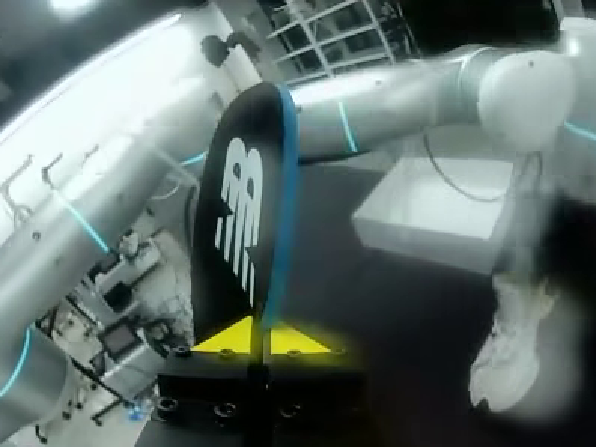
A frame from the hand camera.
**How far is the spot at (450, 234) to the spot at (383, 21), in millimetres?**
3347 millimetres

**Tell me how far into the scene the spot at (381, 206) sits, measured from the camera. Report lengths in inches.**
31.3 inches

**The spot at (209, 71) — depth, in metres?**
4.343 metres

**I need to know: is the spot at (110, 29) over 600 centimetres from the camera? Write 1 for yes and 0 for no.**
0

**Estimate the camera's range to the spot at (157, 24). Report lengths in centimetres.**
372.0 centimetres

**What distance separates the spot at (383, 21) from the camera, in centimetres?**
297.3 centimetres

